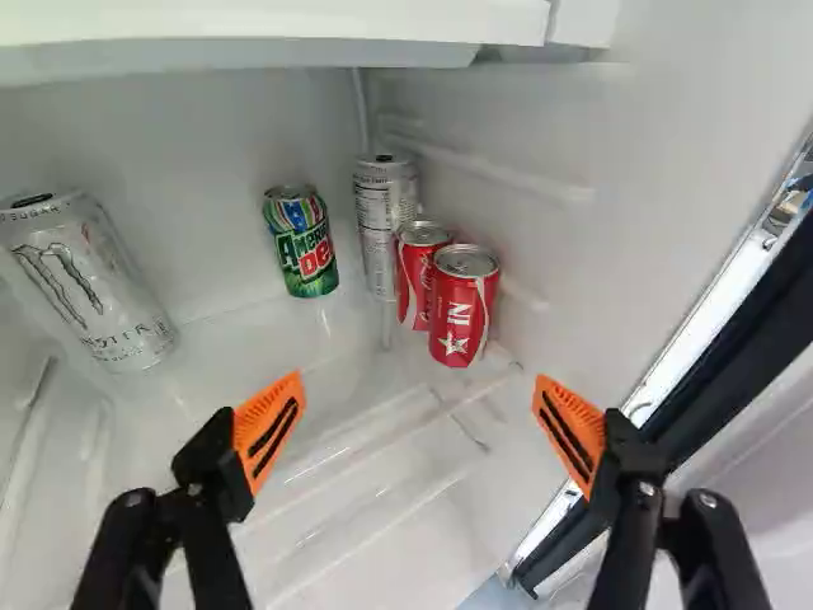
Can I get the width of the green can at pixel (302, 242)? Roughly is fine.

approximately 6 cm

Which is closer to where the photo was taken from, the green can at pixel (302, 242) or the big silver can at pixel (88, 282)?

the big silver can

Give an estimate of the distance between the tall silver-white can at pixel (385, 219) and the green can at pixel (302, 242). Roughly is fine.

approximately 9 cm

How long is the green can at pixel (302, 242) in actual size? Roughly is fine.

approximately 13 cm

